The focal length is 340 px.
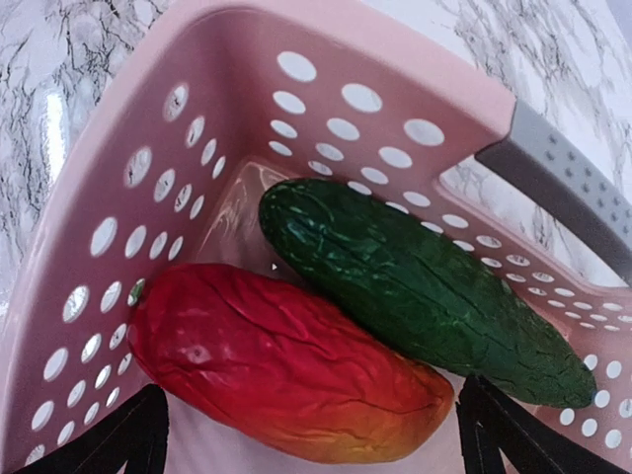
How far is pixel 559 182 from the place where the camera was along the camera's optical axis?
54 millimetres

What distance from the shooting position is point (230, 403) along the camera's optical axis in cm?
8.3

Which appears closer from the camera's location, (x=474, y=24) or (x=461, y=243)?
(x=461, y=243)

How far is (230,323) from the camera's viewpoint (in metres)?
0.086

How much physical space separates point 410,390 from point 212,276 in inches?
2.69

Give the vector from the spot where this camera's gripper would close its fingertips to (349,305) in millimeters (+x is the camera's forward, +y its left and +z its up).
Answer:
(7, -11, 30)

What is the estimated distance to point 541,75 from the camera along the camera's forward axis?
0.155 metres

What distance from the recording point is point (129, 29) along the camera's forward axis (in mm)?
127

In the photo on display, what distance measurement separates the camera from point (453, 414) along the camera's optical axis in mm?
130

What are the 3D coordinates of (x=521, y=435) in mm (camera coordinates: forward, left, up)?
(59, -50, -47)

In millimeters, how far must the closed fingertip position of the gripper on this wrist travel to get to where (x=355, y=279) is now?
41

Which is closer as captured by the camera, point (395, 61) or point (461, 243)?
point (395, 61)

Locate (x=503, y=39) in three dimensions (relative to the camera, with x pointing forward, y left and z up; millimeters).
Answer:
(153, -113, 113)

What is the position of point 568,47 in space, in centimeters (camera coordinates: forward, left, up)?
(16.2, -17.9, 12.8)

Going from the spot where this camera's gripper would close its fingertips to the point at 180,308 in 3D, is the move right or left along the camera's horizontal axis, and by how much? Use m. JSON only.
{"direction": "left", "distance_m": 0.036}

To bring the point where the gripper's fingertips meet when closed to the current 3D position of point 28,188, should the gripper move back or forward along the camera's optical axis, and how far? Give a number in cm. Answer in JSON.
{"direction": "forward", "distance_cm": 2.4}

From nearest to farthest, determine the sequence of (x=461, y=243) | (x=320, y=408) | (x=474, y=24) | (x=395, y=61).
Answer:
(x=395, y=61) → (x=320, y=408) → (x=461, y=243) → (x=474, y=24)

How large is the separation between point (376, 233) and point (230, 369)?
0.055 m

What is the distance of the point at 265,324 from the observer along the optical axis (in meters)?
0.088

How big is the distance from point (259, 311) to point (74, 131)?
0.117 meters

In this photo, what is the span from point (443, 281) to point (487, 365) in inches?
1.43

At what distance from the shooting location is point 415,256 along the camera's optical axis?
0.096 meters

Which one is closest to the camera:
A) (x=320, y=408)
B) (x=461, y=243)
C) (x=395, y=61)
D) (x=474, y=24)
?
(x=395, y=61)

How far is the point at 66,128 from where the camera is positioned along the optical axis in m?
0.122

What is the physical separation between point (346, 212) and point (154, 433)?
0.087m

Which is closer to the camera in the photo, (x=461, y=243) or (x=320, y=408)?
(x=320, y=408)

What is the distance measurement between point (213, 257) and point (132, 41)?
0.109 m
